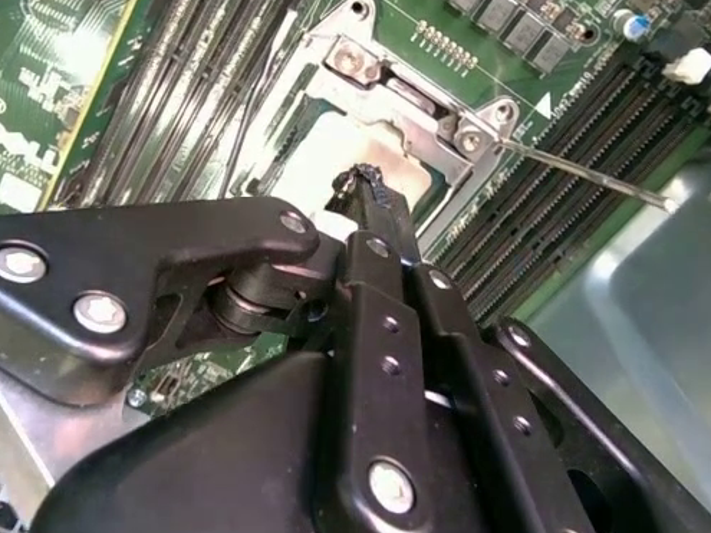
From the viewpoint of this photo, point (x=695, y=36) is 16cm away.
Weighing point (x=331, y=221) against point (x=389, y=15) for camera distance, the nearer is point (x=331, y=221).
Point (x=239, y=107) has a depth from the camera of 18cm.
